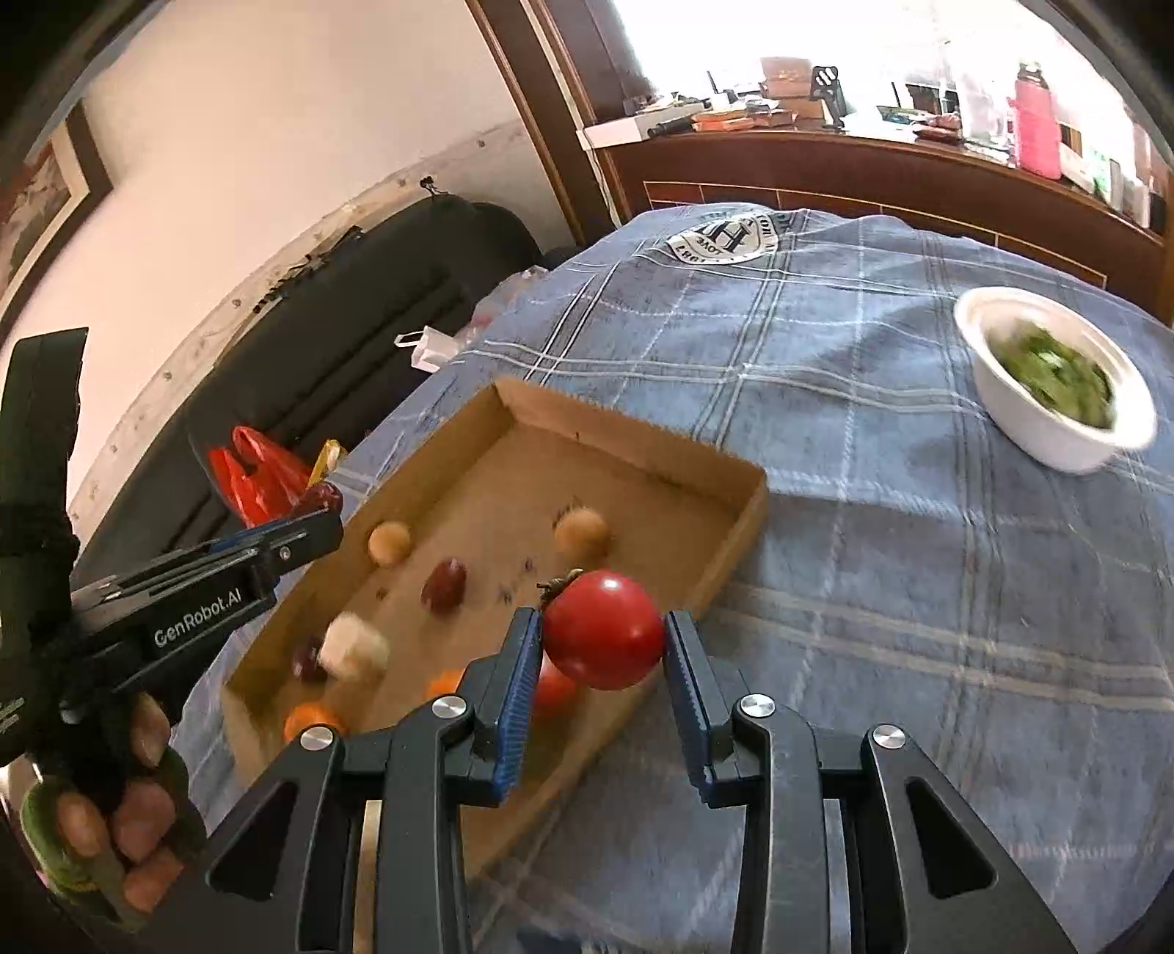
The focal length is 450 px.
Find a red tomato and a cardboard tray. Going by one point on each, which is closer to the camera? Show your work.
Red tomato: at (601, 627), depth ≈ 10.9 cm
Cardboard tray: at (483, 492), depth ≈ 28.5 cm
Comparison: 10.9 < 28.5
Answer: red tomato
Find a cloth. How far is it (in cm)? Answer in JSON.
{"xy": [955, 591], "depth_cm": 15.1}
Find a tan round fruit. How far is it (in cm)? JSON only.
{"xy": [389, 544], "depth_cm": 26.0}
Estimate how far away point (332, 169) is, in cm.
84.8
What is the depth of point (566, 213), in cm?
119.3
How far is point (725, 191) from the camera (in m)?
0.700
